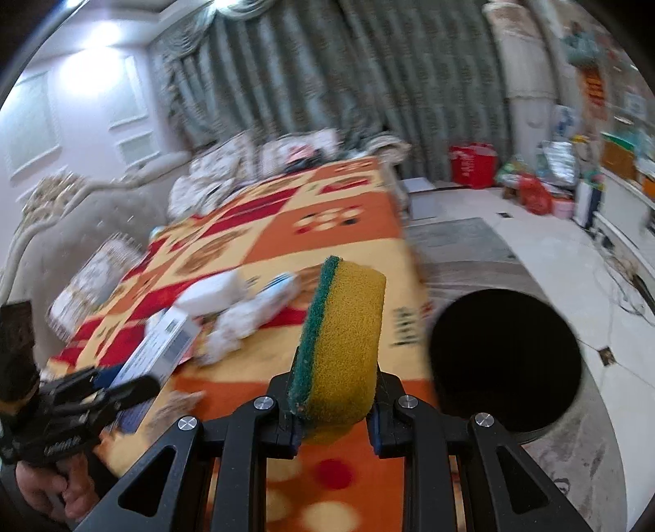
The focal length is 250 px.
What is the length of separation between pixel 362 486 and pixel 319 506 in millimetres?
38

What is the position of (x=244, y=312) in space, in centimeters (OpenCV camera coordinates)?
(-10.2, 2.6, 29.0)

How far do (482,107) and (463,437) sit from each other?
2.53 m

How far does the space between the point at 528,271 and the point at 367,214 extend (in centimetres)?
92.1

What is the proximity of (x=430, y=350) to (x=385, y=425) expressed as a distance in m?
0.21

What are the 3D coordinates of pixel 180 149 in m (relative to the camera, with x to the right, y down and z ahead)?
(-1.482, -1.409, 1.908)

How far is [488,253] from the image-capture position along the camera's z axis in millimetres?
1071

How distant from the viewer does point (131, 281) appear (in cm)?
81.8

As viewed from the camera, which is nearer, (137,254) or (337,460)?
(337,460)

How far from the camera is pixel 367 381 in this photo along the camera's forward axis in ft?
0.24

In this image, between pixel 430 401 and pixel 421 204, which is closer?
pixel 430 401

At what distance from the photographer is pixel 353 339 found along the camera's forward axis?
0.08m

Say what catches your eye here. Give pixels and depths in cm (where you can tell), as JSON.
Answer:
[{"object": "yellow sponge", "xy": [344, 340], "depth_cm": 8.0}, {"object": "round black bin", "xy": [505, 360]}]

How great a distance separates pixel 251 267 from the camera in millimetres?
470

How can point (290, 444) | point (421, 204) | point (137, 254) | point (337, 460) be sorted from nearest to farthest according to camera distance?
point (290, 444)
point (337, 460)
point (137, 254)
point (421, 204)

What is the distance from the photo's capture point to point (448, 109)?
61.22 inches

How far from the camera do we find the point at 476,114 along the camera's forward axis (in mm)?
1532

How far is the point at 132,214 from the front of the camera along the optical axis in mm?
1219
